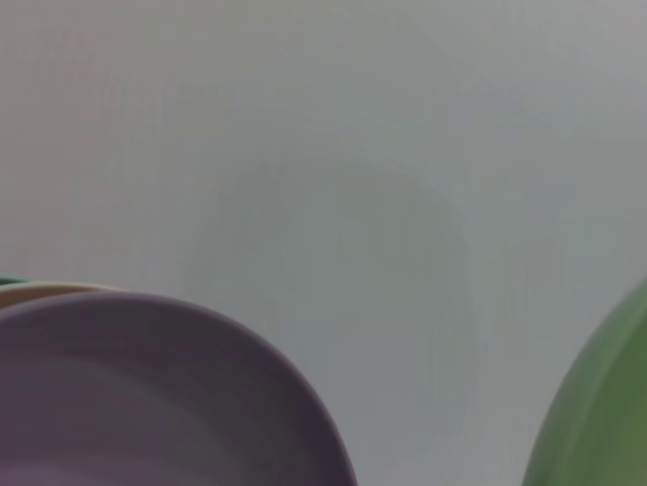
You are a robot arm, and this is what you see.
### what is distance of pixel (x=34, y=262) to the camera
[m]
About 0.423 m.

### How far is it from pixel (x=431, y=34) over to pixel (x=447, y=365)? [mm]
approx 212 mm

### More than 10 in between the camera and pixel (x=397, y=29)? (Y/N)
Y.

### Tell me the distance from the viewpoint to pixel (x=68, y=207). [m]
Roughly 0.429 m from the viewpoint.

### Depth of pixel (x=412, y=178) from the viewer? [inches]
Somewhere near 19.1 in.

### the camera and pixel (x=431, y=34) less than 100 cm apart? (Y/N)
Y.

